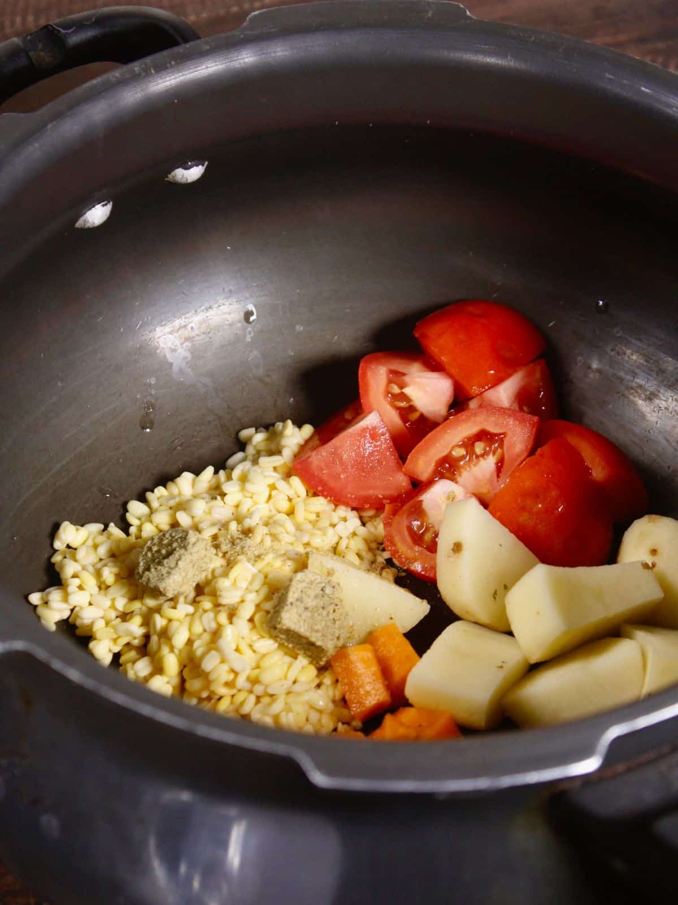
camera range to the diced carrot @ (416,726) ... 37 centimeters
lens-to-red tomato piece @ (474,450) distance ... 44 centimeters
farther from lens, the potato piece @ (577,606) or the surface at (175,482) ... the surface at (175,482)
the surface at (674,666) depth estimate ... 36 centimeters
the surface at (595,470) distance from viewpoint ... 44 centimeters
est. distance the potato piece @ (577,606) to the diced carrot @ (416,726) ... 6 centimeters
depth of the surface at (564,133) ... 42 centimeters
